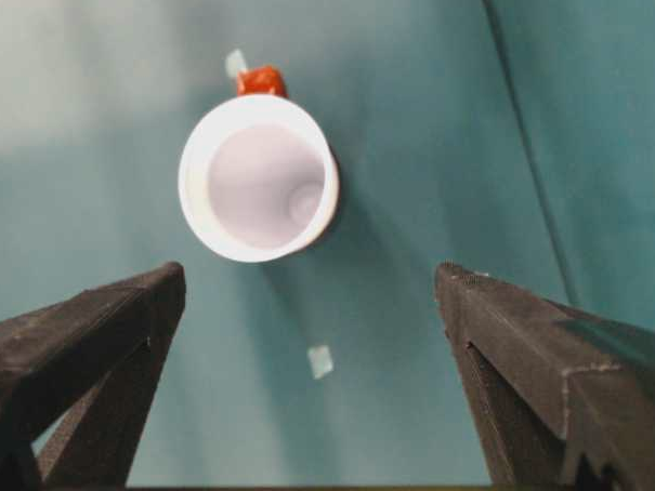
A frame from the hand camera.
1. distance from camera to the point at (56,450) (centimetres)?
8.6 cm
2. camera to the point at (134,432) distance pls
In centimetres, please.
10.5 cm
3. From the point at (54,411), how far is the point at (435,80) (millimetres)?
367 mm
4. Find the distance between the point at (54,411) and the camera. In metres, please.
0.071 m
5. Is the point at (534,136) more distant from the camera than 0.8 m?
No
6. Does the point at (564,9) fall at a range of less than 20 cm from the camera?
No
